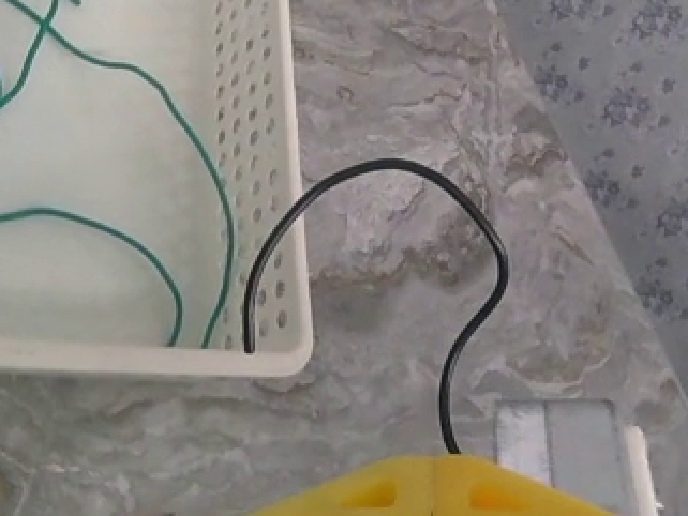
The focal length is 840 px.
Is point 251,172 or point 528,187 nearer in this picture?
point 251,172

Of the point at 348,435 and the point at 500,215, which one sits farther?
the point at 500,215

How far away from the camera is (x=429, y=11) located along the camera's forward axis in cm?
67.2

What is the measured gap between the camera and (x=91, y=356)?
1.063 ft

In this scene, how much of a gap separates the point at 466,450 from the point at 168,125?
0.271 m

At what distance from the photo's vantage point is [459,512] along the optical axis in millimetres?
78

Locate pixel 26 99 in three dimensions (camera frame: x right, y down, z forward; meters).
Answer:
(-0.158, -0.080, 0.428)

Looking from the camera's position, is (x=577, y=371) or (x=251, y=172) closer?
(x=251, y=172)

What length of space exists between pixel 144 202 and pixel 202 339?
78 mm

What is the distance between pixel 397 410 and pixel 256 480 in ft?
0.351

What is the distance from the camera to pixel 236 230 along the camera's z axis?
44.3 centimetres

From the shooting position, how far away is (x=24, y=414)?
38.6cm

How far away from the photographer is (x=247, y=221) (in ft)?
1.430

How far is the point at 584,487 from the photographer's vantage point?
13.7 cm

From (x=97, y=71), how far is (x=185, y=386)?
174mm

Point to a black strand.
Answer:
(386, 163)

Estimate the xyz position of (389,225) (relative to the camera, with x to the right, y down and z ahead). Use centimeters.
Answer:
(3.1, -2.2, 56.2)

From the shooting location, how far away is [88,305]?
1.363ft
